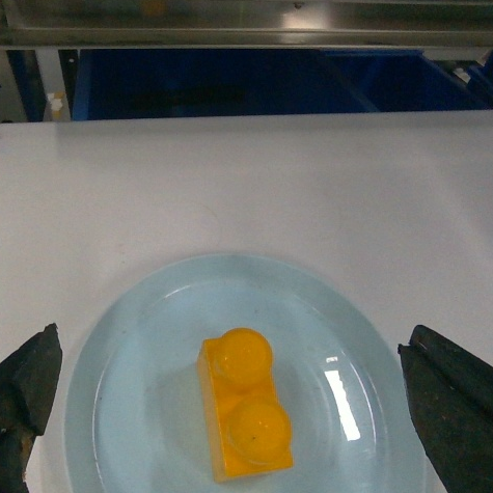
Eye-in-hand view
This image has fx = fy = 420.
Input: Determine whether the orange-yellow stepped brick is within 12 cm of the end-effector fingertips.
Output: yep
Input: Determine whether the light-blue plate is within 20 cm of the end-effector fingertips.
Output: yep
